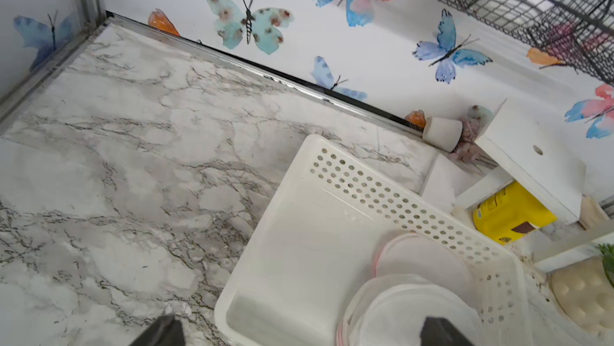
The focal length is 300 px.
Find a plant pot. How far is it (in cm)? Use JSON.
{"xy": [588, 297], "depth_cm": 45.1}
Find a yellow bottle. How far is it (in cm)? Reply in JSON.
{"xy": [511, 214], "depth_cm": 45.2}
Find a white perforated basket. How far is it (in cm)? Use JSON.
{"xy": [339, 208], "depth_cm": 44.8}
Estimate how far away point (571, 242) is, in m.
0.474
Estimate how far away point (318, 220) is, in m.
0.425
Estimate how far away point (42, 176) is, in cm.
34.5
